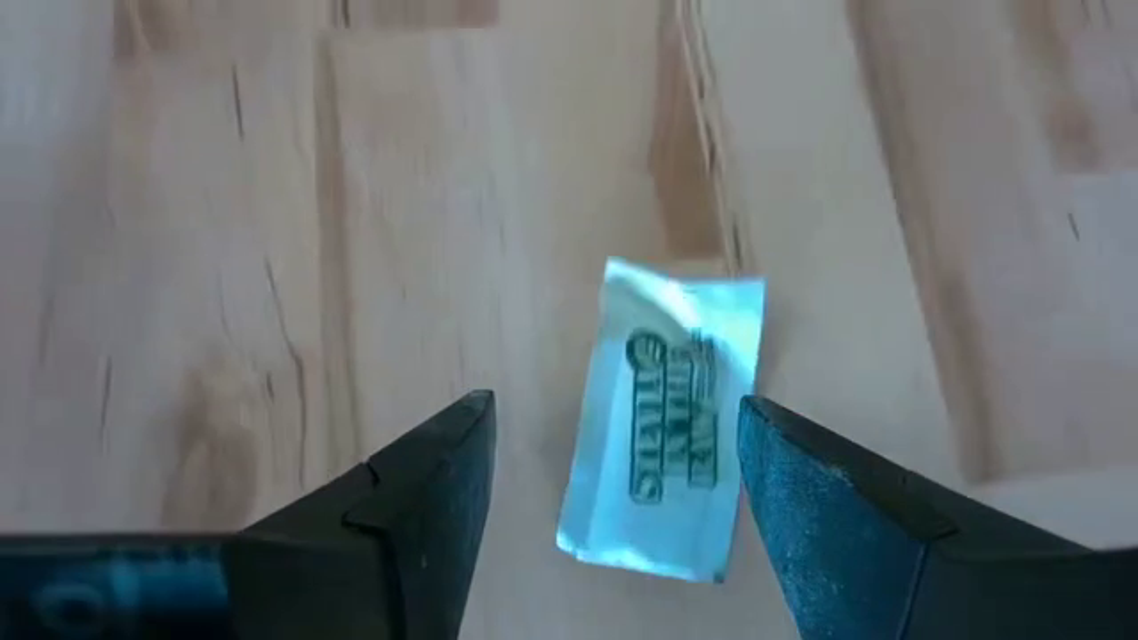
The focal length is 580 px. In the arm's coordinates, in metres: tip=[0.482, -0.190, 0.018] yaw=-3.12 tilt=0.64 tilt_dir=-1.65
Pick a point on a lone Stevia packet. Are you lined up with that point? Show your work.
Lone Stevia packet: pixel (667, 422)
Going straight down, the gripper lands at: (620, 430)
Gap right in the picture: about 0.009 m
Gap up in the picture: about 0.002 m
Picture right, in the arm's axes = (cos(yaw), sin(yaw)) = (cos(-3.12), sin(-3.12)) = (-1.000, -0.022)
Picture up, in the arm's axes = (-sin(yaw), cos(yaw)) = (0.022, -1.000)
Move = gap right * picture right + gap up * picture up = 0.009 * (-1.000, -0.022) + 0.002 * (0.022, -1.000) = (-0.009, -0.002) m
New position = tip + move = (0.482, -0.190) + (-0.009, -0.002) = (0.473, -0.192) m
Distance to move = sqrt((-0.009)^2 + (-0.002)^2) = 0.009 m
Lined up (within 0.02 m)? 0.009 < 0.02, so yes
